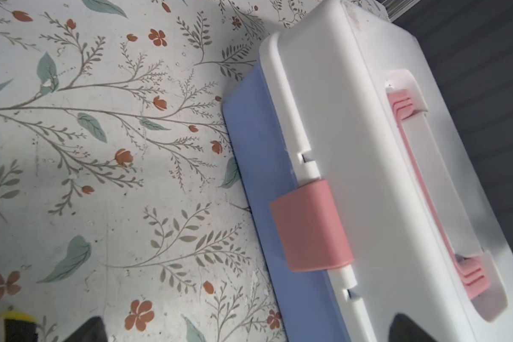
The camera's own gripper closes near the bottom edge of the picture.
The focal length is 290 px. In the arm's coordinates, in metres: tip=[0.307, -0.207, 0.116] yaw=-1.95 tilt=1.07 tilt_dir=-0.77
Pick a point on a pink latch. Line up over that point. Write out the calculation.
Pink latch: at (304, 212)
Going straight down, the gripper lands at: (143, 332)
Gap right in the image ≈ 0.070 m
Gap up in the image ≈ 0.062 m
Image right, in the arm's axes = (cos(yaw), sin(yaw)) = (cos(-1.95), sin(-1.95)) = (-0.370, -0.929)
Image up, in the arm's axes = (-sin(yaw), cos(yaw)) = (0.929, -0.370)
Move = gap right × image right + gap up × image up = 0.070 × (-0.370, -0.929) + 0.062 × (0.929, -0.370) = (0.032, -0.088) m
Target = tip + move = (0.307, -0.207) + (0.032, -0.088) = (0.339, -0.295) m
Distance to move = √(0.032² + (-0.088)²) = 0.094 m
Already lined up (within 0.02 m)? 0.094 ≥ 0.02, so no
